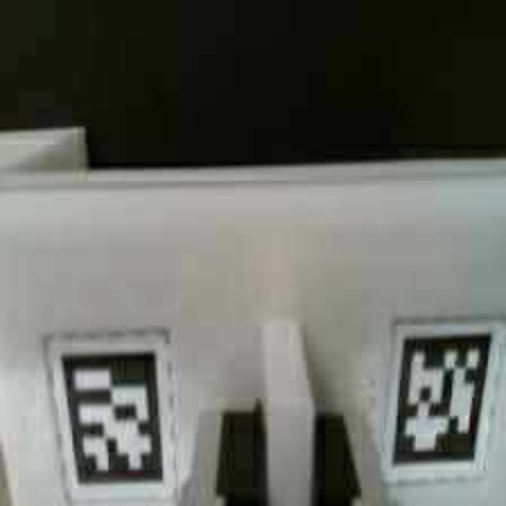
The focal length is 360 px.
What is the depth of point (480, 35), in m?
0.128
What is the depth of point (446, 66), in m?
0.130
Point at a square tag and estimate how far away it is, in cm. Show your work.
Position in the image: (111, 391)
Edge pixels: (59, 420), (172, 413)
Apparent size = √((172 − 59)² + (420 − 413)²) = 113 px
Physical size ≈ 3.5 cm
Distance = focal length × physical size / apparent size = 360 × 3.5 / 113 = 11.2 cm
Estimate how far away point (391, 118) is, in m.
0.132
